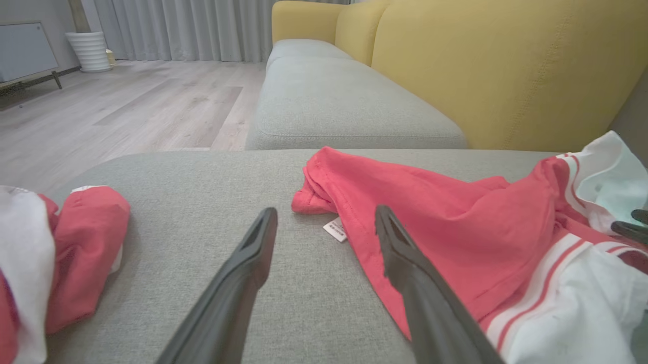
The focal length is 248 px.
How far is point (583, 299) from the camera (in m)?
0.16
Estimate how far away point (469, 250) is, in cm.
18.8
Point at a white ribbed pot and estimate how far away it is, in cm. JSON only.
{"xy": [92, 50], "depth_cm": 237.6}
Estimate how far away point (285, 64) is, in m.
1.12
